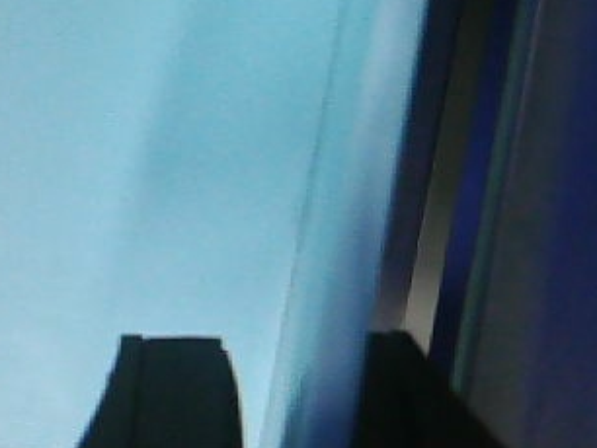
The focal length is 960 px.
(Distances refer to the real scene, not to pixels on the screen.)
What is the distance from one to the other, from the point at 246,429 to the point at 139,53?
7.6 cm

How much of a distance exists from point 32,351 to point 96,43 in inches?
2.41

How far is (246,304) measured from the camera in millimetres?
188

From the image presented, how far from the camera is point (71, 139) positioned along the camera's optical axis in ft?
0.613

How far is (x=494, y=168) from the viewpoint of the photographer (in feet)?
0.606

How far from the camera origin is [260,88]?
0.622 feet

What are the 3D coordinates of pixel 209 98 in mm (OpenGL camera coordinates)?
(-17, 25, -188)

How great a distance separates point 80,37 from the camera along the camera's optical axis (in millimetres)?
187

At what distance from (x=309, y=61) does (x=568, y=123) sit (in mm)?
51

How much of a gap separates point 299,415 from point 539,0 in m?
0.121

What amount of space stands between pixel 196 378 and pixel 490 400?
8.9cm

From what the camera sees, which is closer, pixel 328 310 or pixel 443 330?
pixel 328 310

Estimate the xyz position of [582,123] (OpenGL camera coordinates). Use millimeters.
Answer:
(54, 19, -184)

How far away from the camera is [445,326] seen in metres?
0.183

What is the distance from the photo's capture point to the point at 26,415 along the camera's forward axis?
187mm

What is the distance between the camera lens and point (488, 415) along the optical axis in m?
0.175

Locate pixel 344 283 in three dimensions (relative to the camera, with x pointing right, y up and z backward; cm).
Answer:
(0.5, -0.6, -10.0)

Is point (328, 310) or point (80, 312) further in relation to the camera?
point (80, 312)

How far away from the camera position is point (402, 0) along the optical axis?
0.106 m
